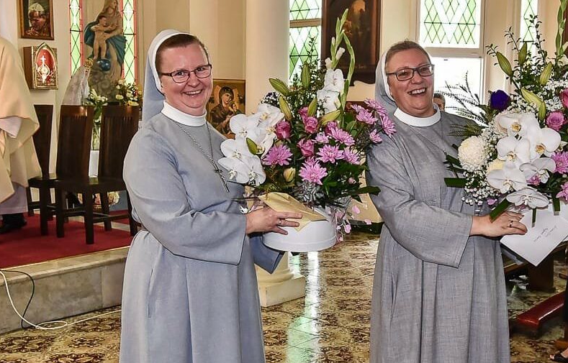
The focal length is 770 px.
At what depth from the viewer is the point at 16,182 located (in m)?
7.29

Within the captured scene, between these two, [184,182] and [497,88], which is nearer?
[184,182]

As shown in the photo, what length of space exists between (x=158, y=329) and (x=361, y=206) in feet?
2.88

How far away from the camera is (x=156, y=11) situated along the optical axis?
551 inches

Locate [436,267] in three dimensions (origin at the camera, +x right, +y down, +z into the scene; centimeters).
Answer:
(61, 34, 303)

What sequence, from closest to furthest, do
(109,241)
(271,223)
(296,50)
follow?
(271,223)
(109,241)
(296,50)

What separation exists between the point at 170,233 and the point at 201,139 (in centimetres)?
42

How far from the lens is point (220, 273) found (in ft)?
9.39

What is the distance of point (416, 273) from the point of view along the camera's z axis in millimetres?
3067

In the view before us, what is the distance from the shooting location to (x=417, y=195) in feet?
9.99

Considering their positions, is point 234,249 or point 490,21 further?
point 490,21

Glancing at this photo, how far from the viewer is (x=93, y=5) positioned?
13.1 meters

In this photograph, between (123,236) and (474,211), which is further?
(123,236)

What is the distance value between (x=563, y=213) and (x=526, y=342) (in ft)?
10.1

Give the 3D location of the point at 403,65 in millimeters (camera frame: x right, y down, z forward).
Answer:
(472, -460, 3019)

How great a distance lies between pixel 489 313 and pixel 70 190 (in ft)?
16.1

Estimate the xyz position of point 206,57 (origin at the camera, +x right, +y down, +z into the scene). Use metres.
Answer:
(-0.29, -0.46, 2.86)

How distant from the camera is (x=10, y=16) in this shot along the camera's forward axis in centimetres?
1082

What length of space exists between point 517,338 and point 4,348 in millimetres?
3737

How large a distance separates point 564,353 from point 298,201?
10.7ft

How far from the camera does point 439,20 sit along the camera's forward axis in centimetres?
1156

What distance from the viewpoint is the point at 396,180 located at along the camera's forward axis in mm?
3023

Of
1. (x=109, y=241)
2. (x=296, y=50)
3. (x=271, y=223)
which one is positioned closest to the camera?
(x=271, y=223)
